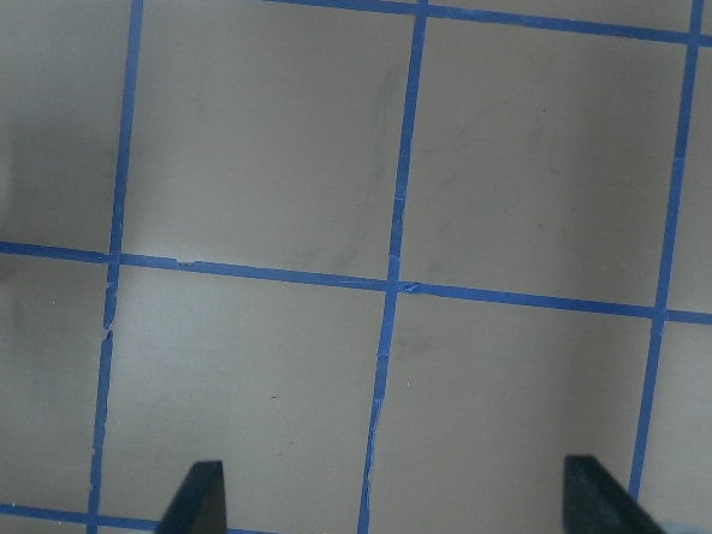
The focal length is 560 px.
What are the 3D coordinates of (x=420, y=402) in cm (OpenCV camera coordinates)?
(5.7, 11.9, 49.3)

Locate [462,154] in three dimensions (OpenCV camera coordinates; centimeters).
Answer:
(9.1, -9.6, 48.2)

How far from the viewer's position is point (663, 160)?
48.3 centimetres

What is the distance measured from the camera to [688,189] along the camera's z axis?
48.5cm

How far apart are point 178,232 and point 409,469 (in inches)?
11.45

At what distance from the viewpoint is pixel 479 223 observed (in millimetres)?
485

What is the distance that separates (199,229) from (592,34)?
374 millimetres

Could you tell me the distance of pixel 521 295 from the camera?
19.24 inches

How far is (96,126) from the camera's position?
0.48m

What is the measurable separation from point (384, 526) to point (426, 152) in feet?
1.09

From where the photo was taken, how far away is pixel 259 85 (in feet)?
1.56

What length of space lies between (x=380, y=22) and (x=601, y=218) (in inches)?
9.96

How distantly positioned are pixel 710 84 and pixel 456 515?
1.423 feet

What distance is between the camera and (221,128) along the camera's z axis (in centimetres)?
47.8

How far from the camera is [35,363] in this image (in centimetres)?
48.6

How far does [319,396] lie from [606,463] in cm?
26.2

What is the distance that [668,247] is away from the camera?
488mm

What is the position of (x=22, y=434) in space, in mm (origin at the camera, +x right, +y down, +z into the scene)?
(-296, 149, 489)
